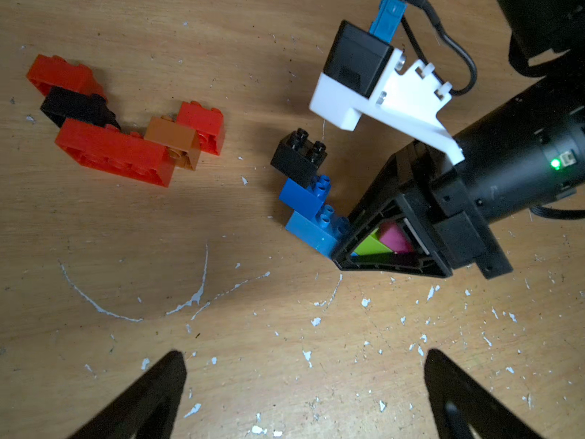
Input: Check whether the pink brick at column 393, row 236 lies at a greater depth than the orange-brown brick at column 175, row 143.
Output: No
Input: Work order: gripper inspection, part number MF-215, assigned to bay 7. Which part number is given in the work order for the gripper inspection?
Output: The part number given is MF-215.
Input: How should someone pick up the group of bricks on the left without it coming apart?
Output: Support it from underneath and lift it gently, since the joined bricks could separate.
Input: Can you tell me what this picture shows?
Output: A black robotic gripper with a small white bracket and cables reaches over a scratched wooden surface where colorful toy building bricks are joined in groups.
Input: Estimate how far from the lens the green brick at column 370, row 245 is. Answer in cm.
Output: 17.4 cm
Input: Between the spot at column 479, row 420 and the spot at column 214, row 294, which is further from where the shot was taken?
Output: The spot at column 214, row 294
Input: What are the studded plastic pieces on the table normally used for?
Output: They are toy bricks that are normally snapped together to build things.
